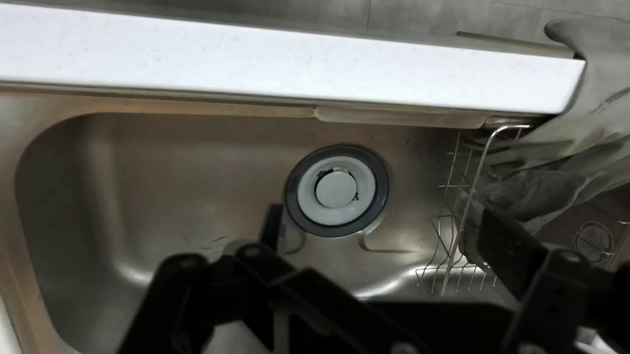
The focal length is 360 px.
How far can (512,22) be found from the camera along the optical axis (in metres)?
0.569

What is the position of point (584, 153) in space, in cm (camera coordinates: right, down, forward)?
(33.2, -3.1, 45.0)

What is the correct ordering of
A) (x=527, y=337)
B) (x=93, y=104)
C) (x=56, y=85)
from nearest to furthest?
1. (x=527, y=337)
2. (x=56, y=85)
3. (x=93, y=104)

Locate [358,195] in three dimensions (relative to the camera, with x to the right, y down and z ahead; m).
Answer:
(0.075, 0.032, 0.667)

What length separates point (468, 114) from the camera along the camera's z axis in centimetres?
38.3

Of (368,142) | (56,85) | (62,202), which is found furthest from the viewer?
(368,142)

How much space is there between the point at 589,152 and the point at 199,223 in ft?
1.844

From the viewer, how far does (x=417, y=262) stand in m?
0.742

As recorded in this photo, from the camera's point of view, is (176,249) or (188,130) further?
(176,249)

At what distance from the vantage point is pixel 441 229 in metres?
0.711

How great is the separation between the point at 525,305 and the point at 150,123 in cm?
51.4

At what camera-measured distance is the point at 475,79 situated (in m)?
0.358

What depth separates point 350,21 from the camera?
20.80 inches

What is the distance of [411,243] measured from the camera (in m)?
0.718

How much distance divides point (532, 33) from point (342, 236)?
46.8 centimetres

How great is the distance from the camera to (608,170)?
0.458 m

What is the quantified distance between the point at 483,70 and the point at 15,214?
485 millimetres

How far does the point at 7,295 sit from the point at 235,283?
1.366ft

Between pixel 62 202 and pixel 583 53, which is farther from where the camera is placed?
pixel 62 202

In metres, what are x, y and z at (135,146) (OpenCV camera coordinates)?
(-0.259, -0.046, 0.514)

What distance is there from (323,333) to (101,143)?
1.700 feet

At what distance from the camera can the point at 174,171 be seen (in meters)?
0.545

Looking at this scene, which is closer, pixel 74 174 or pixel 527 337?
pixel 527 337
